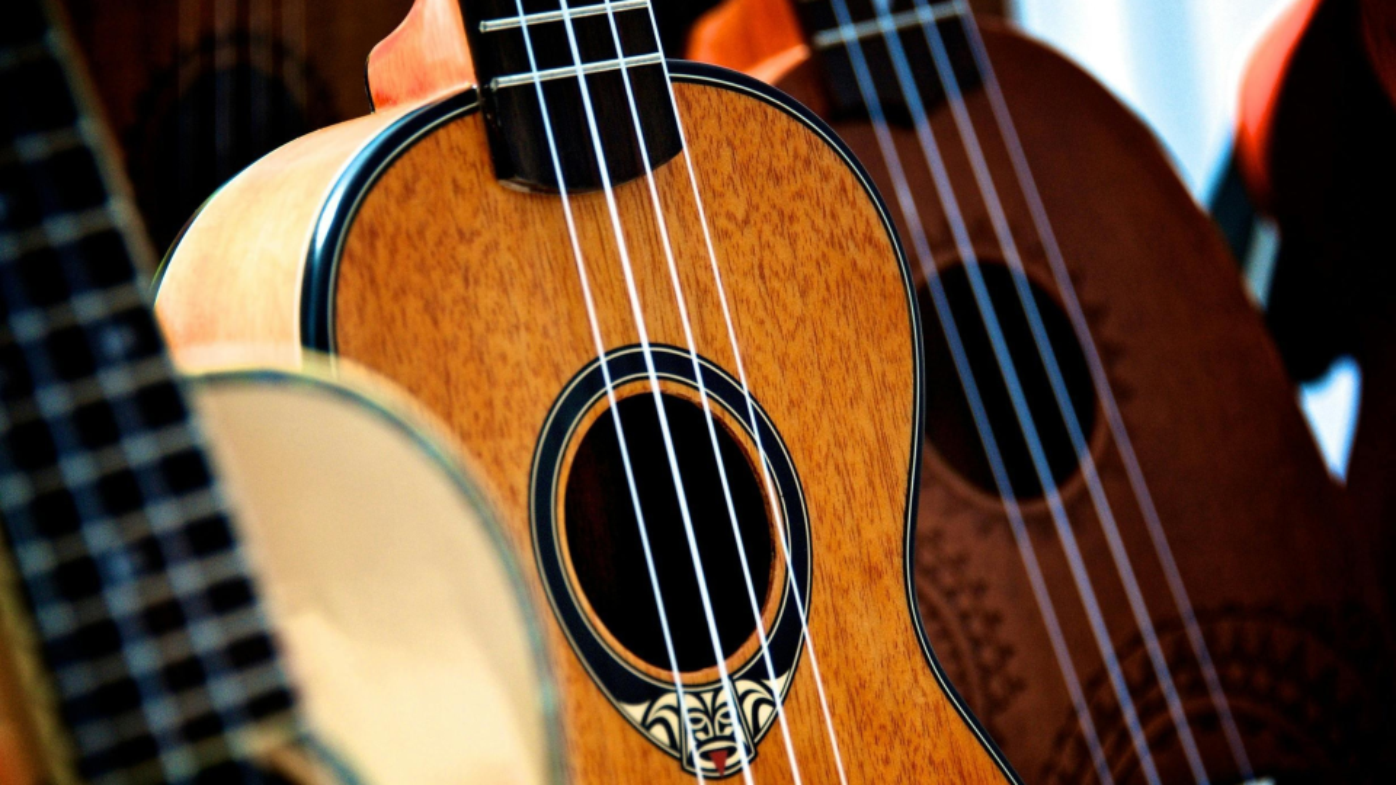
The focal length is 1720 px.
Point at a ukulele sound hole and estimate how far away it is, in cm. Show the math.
Pixel: (665, 529)
Opposite edges: (633, 396), (700, 669)
Apparent size = sqrt((700 - 633)^2 + (669 - 396)^2) = 281 px
Actual size: about 5.4 cm
Depth = focal length * actual size / apparent size = 1720 * 5.4 / 281 = 33.1 cm
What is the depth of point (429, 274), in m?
0.295
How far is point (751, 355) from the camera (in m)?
0.333
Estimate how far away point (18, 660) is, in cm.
22.5
